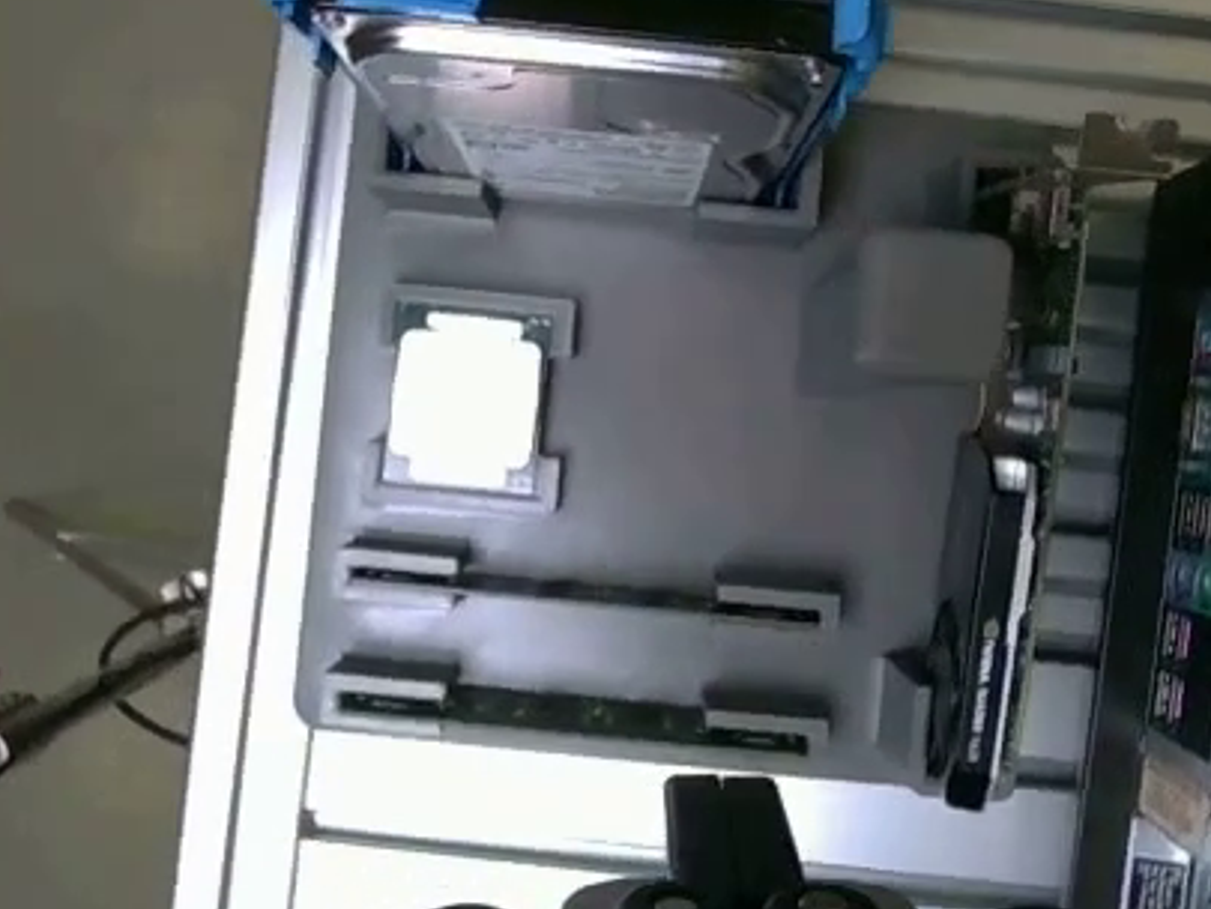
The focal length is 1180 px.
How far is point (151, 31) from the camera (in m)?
1.242
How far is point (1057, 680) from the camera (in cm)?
36.3
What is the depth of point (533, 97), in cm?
24.2
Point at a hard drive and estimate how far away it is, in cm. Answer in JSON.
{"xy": [542, 67], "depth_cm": 22.4}
